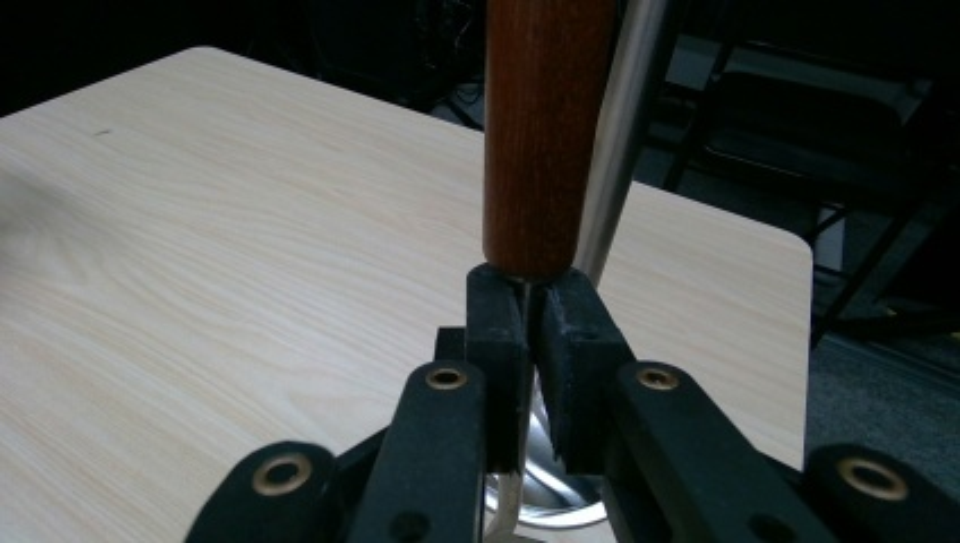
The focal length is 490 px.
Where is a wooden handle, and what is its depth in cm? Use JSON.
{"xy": [549, 35], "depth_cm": 7.0}
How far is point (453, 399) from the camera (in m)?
0.067
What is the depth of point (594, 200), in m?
0.194
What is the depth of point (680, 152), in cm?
110.3
